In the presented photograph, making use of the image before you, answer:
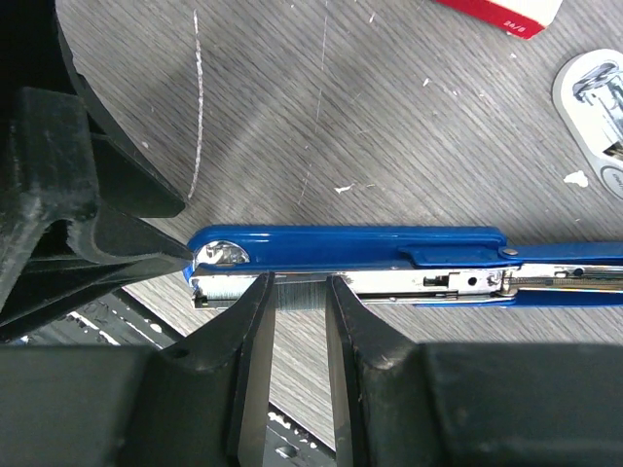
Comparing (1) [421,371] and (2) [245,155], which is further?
(2) [245,155]

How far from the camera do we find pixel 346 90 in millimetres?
165

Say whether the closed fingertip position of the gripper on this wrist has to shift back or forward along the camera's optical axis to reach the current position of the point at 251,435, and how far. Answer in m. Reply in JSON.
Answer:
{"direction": "back", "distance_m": 0.064}

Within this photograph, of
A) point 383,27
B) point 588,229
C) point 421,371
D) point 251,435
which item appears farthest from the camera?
point 588,229

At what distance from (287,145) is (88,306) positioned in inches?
5.30

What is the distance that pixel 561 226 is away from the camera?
7.07 inches

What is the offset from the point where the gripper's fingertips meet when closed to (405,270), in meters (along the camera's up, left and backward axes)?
(0.004, -0.043, -0.009)

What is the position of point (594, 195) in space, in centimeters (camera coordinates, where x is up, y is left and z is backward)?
(2.0, -13.3, -17.5)

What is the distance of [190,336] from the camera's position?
87 mm

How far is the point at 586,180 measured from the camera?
0.567 feet

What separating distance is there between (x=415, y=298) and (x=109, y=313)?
156mm

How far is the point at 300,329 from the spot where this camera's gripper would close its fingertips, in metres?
0.059

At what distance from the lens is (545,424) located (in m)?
0.030

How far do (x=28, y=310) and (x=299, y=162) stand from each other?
0.379 feet

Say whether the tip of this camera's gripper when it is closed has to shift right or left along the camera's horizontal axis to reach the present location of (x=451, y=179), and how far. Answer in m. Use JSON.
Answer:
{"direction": "right", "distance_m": 0.069}

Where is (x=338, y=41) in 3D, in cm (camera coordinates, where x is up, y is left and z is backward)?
(8.3, -1.3, -16.0)

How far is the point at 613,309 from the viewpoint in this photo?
0.627 feet

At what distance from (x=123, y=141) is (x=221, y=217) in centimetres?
6.3

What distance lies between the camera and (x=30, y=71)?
0.089m

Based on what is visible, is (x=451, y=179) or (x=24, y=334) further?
(x=451, y=179)

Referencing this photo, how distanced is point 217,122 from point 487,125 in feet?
0.392

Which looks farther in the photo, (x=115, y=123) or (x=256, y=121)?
(x=256, y=121)

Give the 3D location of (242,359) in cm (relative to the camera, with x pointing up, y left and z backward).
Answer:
(-2.4, 1.3, -7.6)

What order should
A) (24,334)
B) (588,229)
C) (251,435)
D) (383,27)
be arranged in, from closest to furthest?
(251,435), (24,334), (383,27), (588,229)

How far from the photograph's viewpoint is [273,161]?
0.175 metres

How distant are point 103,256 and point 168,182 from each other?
0.266ft

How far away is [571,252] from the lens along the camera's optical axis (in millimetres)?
162
